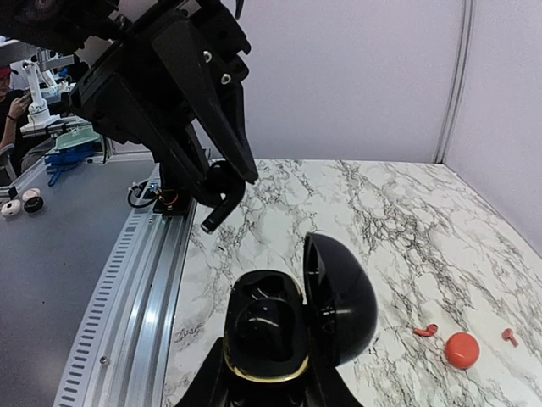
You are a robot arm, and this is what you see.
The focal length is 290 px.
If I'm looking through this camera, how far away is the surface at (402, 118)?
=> 769 millimetres
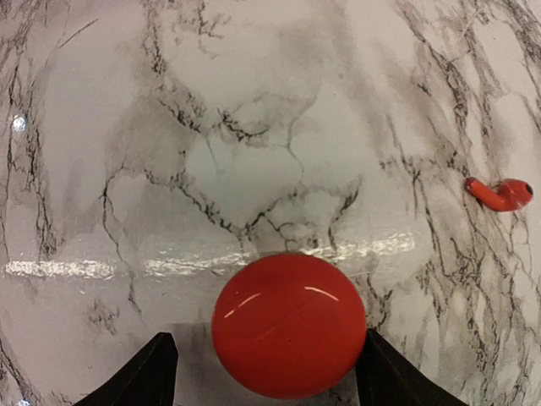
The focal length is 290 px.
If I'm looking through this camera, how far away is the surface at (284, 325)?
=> 79 millimetres
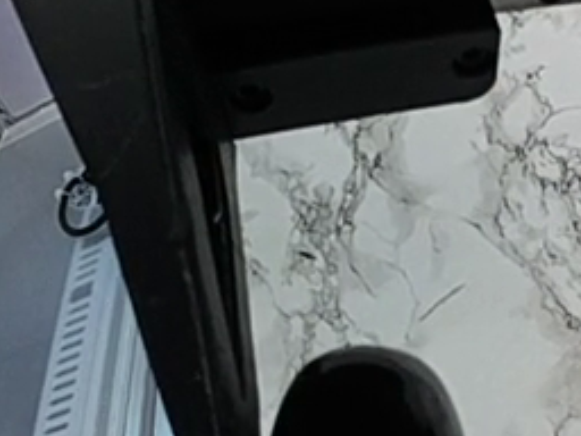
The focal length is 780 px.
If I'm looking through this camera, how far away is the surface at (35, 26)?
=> 83 millimetres
